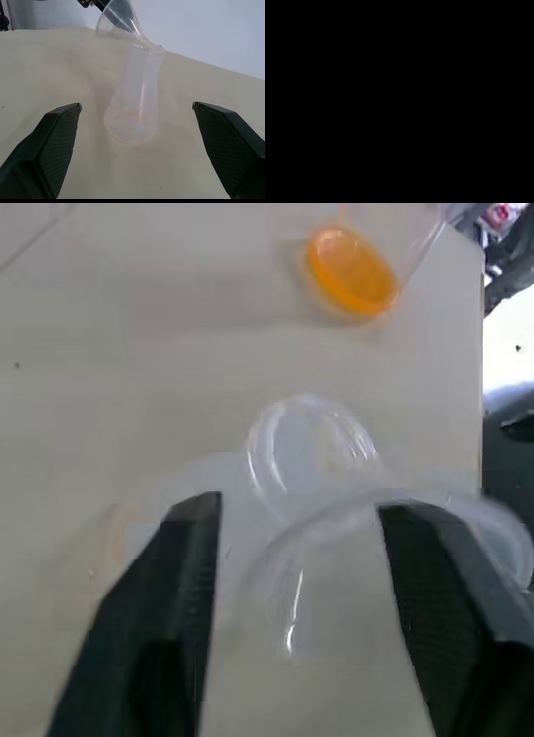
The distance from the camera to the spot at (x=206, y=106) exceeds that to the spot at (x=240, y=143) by 2.5cm.
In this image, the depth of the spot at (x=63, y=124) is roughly 7.5cm.
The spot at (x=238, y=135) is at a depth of 6.3cm.
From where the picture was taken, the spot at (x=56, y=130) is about 6.6cm away.
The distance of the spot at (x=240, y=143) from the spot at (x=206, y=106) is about 2.8cm.
